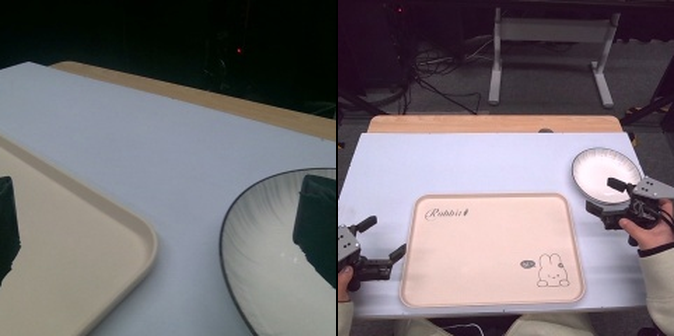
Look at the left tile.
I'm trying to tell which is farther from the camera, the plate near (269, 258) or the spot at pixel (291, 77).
spot at pixel (291, 77)
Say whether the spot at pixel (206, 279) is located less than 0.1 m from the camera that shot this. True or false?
False
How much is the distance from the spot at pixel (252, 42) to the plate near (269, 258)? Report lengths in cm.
185.0
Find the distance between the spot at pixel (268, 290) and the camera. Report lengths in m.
0.193
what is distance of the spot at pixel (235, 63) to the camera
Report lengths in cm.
192.2
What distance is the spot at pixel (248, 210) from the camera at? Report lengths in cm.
22.0
